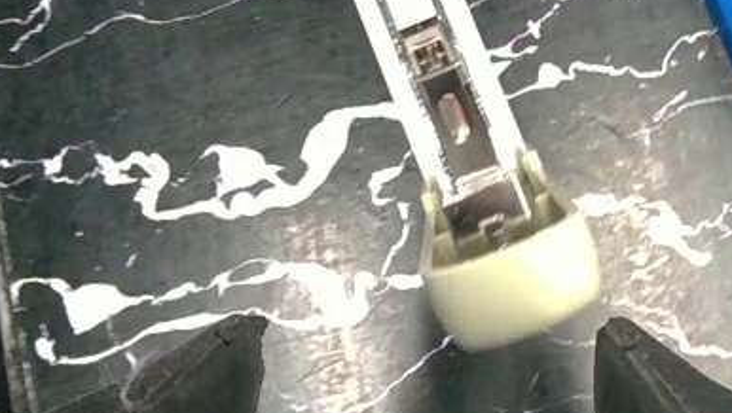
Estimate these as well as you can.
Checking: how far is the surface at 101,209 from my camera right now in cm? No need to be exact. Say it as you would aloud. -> twenty-seven centimetres
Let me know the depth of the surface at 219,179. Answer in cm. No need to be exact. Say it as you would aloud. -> twenty-six centimetres
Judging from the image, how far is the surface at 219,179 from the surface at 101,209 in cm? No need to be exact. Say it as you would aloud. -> four centimetres
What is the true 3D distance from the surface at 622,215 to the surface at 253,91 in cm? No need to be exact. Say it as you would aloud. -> twelve centimetres
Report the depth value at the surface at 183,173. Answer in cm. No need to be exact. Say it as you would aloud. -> twenty-six centimetres
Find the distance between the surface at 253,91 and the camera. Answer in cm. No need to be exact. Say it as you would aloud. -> twenty-six centimetres
